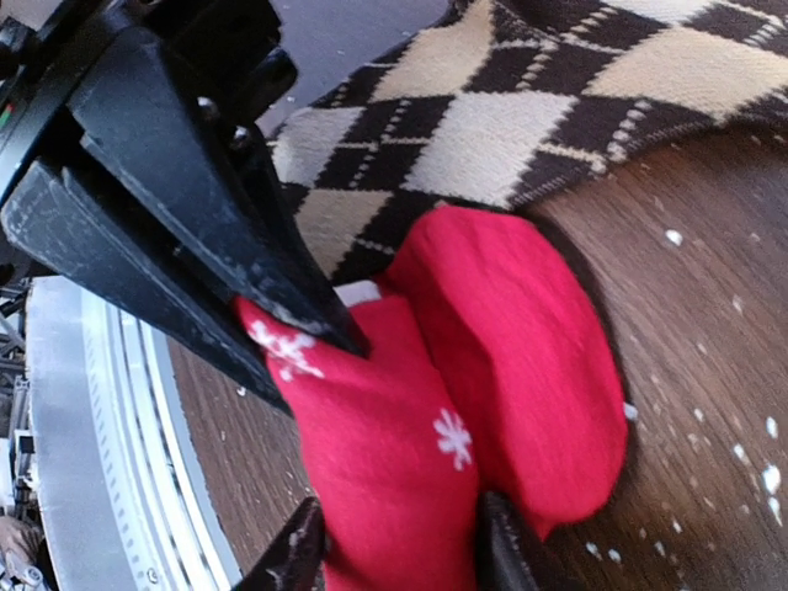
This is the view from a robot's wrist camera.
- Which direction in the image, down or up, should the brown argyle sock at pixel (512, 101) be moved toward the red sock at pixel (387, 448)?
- Down
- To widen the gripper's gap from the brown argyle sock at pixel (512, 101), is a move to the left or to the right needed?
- Left
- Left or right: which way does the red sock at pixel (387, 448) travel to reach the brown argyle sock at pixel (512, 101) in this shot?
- Right
